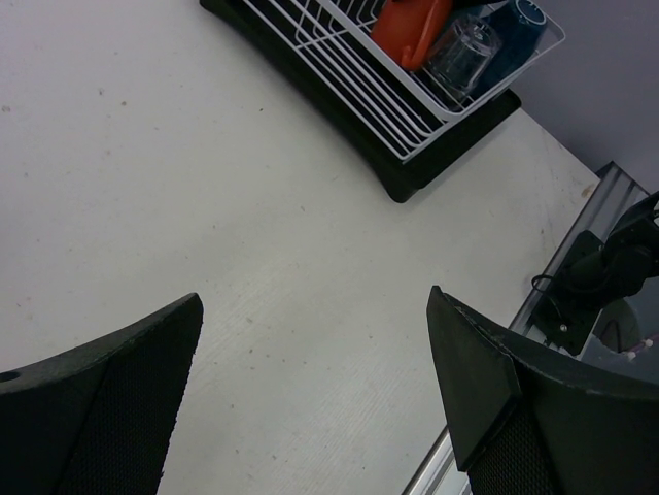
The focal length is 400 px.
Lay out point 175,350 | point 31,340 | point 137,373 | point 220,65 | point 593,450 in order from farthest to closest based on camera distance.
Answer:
point 220,65 > point 31,340 > point 175,350 > point 137,373 > point 593,450

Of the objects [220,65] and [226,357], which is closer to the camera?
[226,357]

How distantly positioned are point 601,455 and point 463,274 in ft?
1.468

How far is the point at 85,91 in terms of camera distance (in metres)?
0.438

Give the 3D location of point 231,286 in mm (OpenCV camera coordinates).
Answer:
(-103, 35, 395)

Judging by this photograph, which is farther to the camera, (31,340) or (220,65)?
(220,65)

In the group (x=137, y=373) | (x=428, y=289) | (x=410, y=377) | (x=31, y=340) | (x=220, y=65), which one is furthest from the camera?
(x=220, y=65)

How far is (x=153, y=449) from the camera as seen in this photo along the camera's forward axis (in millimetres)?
115

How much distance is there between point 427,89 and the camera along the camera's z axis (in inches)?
21.59

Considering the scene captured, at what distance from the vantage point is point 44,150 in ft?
1.296

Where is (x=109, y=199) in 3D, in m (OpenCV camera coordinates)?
(-0.224, -0.051, 0.394)

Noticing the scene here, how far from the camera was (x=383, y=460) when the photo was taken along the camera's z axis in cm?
37.1

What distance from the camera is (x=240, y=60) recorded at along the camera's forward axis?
0.530 m

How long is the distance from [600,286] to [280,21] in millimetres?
516

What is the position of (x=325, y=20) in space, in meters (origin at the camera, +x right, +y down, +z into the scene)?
(-0.014, -0.327, 0.566)

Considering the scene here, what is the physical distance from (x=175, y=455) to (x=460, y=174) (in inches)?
18.90

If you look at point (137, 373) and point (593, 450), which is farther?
point (137, 373)

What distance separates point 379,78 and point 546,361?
0.517 meters

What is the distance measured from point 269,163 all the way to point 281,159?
0.057ft

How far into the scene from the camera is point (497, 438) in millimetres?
97

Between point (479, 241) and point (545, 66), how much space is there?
0.376 meters

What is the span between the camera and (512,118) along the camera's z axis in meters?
0.671

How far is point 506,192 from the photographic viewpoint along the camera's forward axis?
58.5 centimetres
